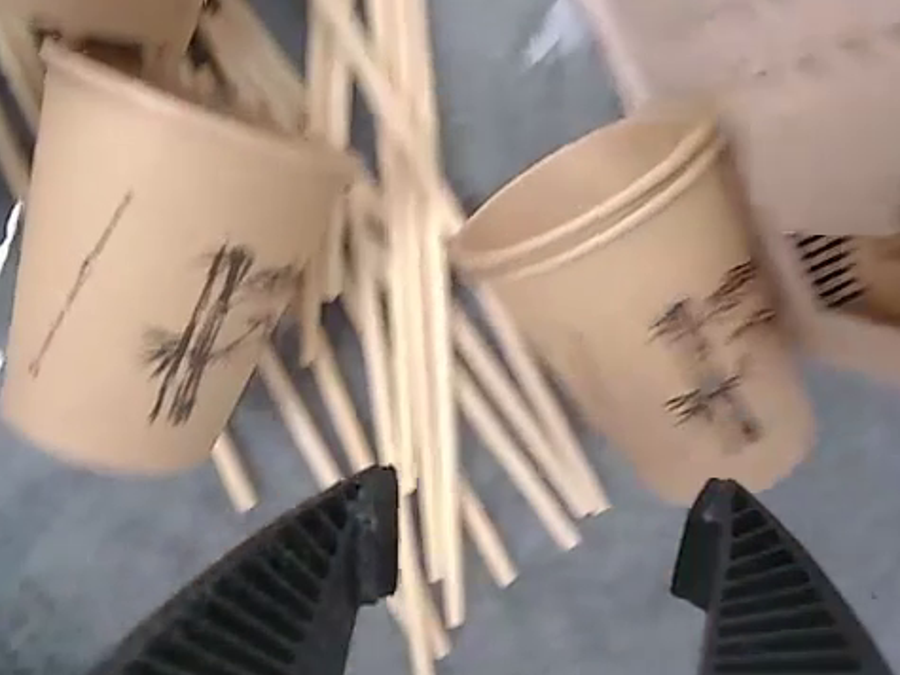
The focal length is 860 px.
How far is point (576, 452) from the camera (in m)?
0.277
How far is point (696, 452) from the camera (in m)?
0.220
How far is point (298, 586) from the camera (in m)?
0.105
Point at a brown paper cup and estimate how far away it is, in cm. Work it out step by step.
Location: (175, 218)
Opposite edges: (70, 457), (201, 109)
Size in pixels = sqrt((201 - 70)^2 + (457 - 109)^2) = 372 px
True size: about 8.5 cm
Distance = focal length * true size / size in pixels = 860 * 8.5 / 372 = 19.7 cm
